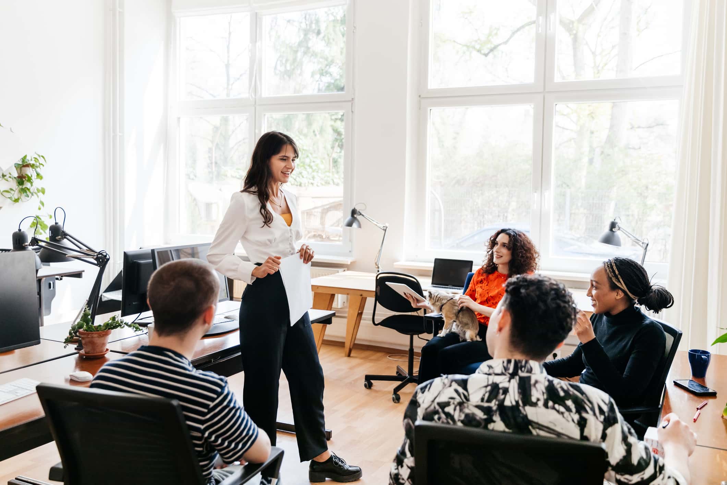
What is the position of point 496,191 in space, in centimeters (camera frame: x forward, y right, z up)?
(491, 114, 43)

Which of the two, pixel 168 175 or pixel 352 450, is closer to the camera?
pixel 352 450

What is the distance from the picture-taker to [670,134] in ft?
14.4

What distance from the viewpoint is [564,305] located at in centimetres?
121

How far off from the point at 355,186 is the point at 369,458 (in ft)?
9.30

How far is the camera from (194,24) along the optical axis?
6082 mm

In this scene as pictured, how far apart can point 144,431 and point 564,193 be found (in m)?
4.17

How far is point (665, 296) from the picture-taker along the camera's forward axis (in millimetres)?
2074

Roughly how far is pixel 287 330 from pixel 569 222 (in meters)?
3.10

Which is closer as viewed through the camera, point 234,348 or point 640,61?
point 234,348

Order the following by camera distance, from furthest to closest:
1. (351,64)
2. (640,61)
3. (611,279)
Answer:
1. (351,64)
2. (640,61)
3. (611,279)

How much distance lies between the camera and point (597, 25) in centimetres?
455

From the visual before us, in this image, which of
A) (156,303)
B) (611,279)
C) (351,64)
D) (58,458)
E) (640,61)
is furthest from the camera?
(351,64)

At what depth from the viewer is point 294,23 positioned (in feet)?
18.6

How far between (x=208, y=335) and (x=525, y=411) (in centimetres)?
176

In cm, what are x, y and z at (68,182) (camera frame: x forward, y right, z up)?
(504, -260, 53)

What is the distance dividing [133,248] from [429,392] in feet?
16.9

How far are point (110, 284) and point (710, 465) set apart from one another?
4.31m

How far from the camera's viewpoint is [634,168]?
14.7 ft

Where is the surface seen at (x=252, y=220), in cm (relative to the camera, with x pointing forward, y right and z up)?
(237, -46, 9)

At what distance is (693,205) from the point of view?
397cm

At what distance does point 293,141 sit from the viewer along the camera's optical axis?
2398mm

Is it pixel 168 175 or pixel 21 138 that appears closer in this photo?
pixel 21 138
